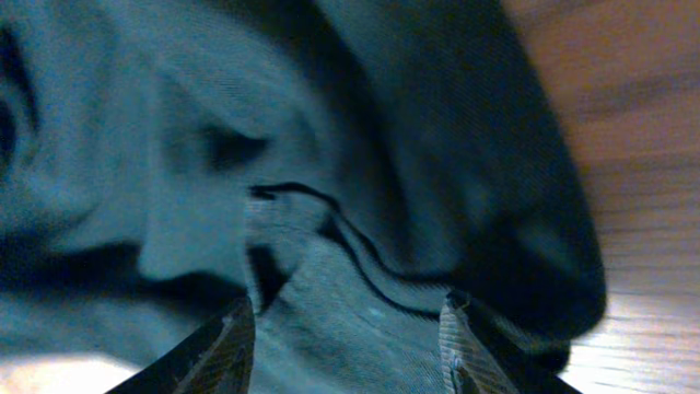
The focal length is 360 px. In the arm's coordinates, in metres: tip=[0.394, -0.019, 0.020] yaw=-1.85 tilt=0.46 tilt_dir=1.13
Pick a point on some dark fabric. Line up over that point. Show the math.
Dark fabric: pixel (304, 143)
Spot straight below the gripper: (383, 273)
Error right in the image ≈ -0.031 m
Error up in the image ≈ 0.040 m
Image right, in the arm's axes = (cos(yaw), sin(yaw)) = (cos(-1.85), sin(-1.85)) = (-0.276, -0.961)
Image up, in the arm's axes = (-sin(yaw), cos(yaw)) = (0.961, -0.276)
Move = error right * image right + error up * image up = -0.031 * (-0.276, -0.961) + 0.040 * (0.961, -0.276) = (0.047, 0.019) m
Goal = tip + move = (0.394, -0.019) + (0.047, 0.019) = (0.441, 0.000) m
Distance to move = sqrt(0.047^2 + 0.019^2) = 0.051 m
Lined up to begin with (within 0.02 m)? 0.051 >= 0.02, so no
